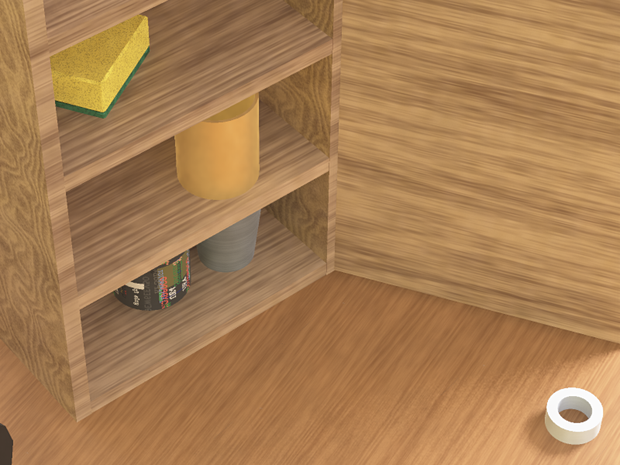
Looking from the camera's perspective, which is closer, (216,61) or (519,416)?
(216,61)

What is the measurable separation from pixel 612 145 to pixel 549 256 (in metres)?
0.16

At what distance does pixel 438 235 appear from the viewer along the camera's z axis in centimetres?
169.3

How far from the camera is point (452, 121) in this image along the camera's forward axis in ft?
5.21

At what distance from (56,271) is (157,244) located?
0.12 m

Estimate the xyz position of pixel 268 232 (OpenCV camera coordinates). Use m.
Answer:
(-0.041, 0.000, 1.791)

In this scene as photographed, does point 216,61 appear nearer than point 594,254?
Yes

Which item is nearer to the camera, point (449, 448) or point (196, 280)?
point (449, 448)

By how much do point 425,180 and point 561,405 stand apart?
0.792ft

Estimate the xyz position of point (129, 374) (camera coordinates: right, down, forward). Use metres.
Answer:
(-0.167, 0.132, 1.659)

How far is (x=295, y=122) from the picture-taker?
1681 millimetres

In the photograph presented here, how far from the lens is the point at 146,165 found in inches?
64.99

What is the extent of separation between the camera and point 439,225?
1683mm

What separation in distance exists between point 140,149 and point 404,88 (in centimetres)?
25.3

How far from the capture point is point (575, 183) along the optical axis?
5.215ft

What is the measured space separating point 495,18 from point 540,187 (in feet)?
0.61

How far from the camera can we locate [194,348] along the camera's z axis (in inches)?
66.81

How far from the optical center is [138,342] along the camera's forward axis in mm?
1687

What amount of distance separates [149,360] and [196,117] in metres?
0.28

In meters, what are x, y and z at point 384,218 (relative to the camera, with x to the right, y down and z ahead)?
(0.070, -0.013, 1.701)

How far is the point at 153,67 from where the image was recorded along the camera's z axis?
153.0 cm
